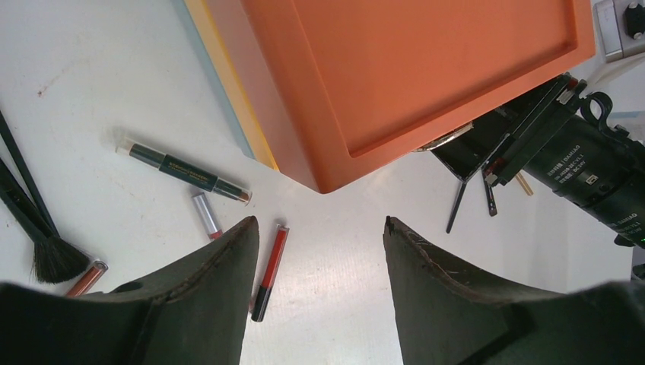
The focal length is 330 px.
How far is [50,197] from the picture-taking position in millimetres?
270

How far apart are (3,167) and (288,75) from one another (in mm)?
273

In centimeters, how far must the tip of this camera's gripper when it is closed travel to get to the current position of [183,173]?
19.1

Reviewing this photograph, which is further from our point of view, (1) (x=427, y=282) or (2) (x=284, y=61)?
(2) (x=284, y=61)

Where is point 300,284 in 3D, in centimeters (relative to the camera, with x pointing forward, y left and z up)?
(36.8, 2.6, -11.3)

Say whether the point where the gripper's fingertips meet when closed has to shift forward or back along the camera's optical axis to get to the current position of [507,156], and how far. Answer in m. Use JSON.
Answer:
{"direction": "forward", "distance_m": 0.102}

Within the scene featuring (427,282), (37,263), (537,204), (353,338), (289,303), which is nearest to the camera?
(427,282)

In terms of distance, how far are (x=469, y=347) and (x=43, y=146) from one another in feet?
1.086

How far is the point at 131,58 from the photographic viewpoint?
10.86 inches

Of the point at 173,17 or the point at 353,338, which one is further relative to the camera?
the point at 353,338

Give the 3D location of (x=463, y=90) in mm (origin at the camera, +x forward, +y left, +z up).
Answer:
(140, -60, 40)

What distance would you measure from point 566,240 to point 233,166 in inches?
21.32

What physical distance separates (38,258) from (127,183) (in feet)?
0.291

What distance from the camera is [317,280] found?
1.230 ft

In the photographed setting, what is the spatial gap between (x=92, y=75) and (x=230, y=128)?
118 millimetres

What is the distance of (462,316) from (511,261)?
0.506 metres

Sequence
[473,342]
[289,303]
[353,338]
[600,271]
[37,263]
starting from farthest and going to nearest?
[600,271], [353,338], [289,303], [37,263], [473,342]

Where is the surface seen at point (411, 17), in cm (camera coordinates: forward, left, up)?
(12.5, -3.3, 6.4)

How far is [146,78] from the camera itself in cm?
28.2

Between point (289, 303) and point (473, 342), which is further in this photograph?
point (289, 303)

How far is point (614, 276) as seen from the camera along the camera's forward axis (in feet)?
1.961

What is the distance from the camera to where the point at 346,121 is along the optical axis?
122mm

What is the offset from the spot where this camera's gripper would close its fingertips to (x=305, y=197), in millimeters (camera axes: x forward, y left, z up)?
(204, 18, 3)

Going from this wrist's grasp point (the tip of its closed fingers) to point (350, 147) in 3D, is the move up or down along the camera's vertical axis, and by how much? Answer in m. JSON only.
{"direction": "up", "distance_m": 0.031}

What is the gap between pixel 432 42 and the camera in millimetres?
130

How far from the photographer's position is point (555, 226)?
516 millimetres

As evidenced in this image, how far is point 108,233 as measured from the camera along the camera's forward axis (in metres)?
0.290
